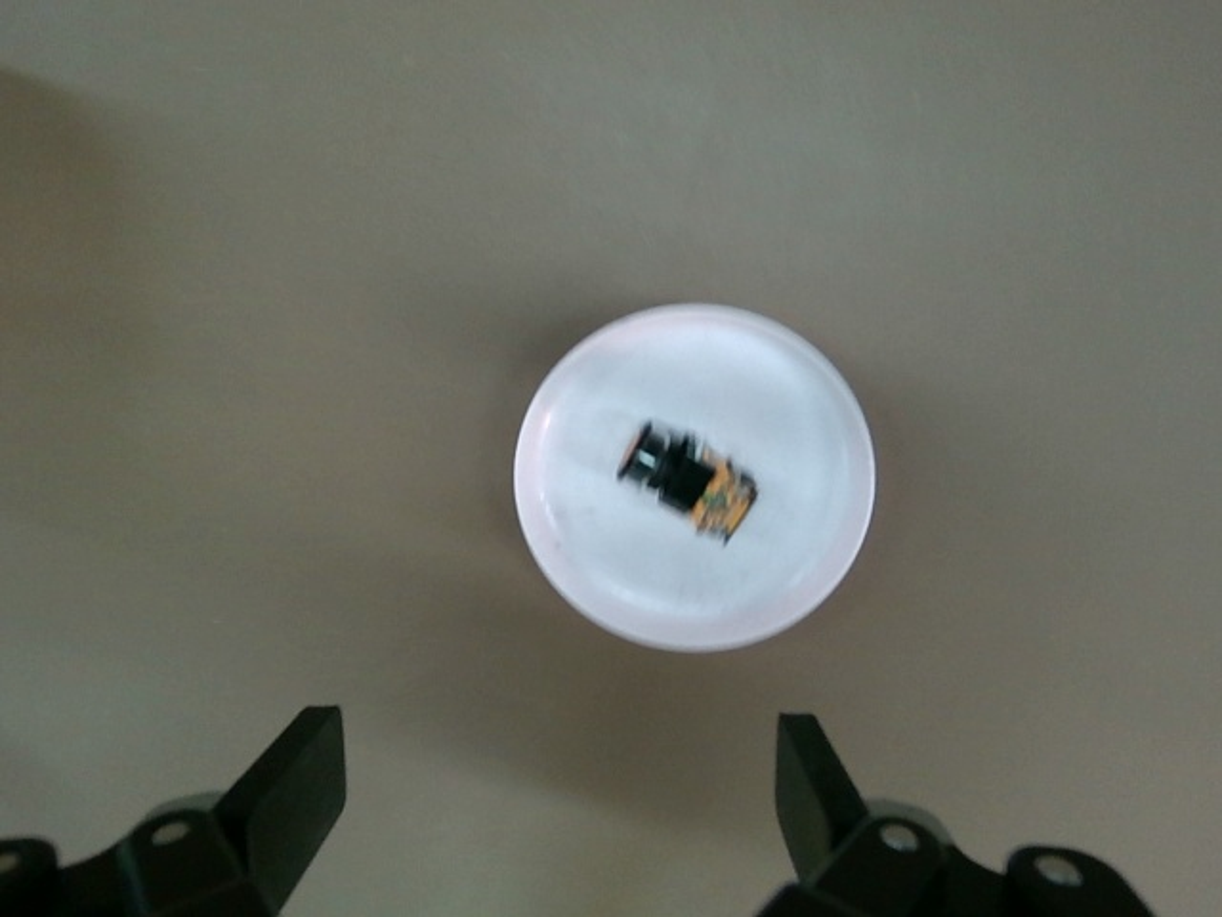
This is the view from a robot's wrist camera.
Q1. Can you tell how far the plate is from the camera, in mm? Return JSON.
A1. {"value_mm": 371}

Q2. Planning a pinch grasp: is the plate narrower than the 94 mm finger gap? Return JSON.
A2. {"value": false}

